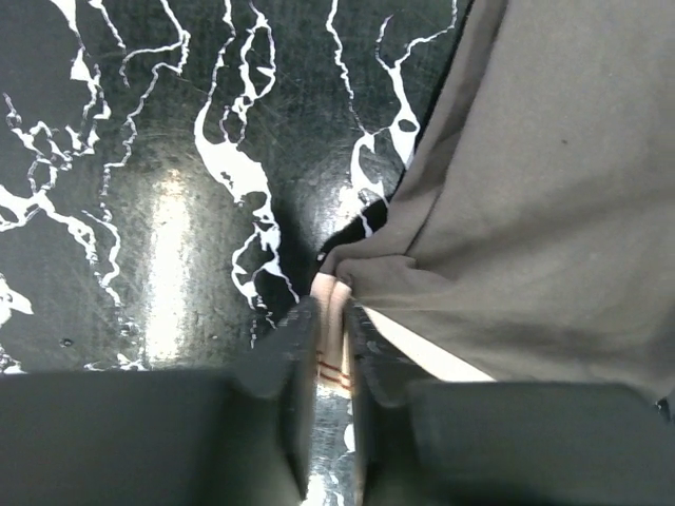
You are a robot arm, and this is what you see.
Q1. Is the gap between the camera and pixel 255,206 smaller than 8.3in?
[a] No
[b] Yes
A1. [b] Yes

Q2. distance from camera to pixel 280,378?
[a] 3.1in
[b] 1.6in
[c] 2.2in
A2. [a] 3.1in

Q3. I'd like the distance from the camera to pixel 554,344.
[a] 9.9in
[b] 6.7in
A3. [b] 6.7in

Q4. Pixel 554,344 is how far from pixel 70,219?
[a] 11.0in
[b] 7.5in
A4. [b] 7.5in

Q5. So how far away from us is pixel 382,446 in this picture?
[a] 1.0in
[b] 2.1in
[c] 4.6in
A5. [b] 2.1in

